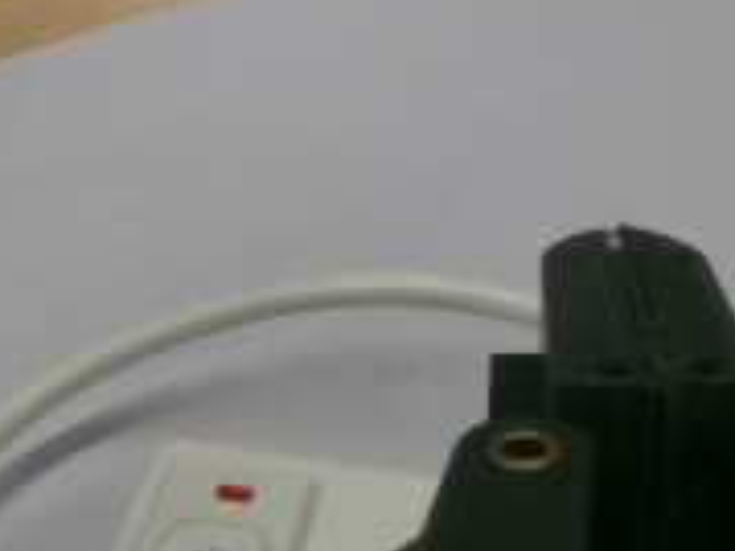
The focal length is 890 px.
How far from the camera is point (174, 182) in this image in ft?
0.87

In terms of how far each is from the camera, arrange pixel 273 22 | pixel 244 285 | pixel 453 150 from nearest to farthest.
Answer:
pixel 244 285, pixel 453 150, pixel 273 22

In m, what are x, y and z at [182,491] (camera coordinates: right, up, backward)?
(-0.033, -0.039, -0.172)

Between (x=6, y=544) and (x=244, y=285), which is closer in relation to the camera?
(x=6, y=544)

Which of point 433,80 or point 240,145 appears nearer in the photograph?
point 240,145

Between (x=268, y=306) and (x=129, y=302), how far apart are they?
0.186 feet

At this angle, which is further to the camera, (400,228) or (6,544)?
(400,228)

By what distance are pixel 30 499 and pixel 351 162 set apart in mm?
124

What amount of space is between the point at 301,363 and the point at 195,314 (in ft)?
0.11

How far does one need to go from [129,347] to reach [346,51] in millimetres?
147

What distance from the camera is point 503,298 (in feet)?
0.61

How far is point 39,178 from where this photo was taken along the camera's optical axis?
0.27 meters

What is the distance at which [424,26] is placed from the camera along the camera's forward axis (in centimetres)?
31.7

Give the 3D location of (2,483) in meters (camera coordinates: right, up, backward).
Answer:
(-0.076, -0.044, -0.205)

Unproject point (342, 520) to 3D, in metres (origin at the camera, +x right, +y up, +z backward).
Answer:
(-0.004, -0.045, -0.169)

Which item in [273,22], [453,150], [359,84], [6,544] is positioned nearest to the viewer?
[6,544]

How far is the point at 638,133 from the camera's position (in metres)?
0.28

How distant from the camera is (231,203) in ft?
0.85

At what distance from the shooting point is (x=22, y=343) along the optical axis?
23.0 cm

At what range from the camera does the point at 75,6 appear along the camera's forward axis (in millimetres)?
361

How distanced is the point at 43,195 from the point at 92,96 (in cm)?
4.4

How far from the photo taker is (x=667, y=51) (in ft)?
1.01

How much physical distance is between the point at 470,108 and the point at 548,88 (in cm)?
3.0
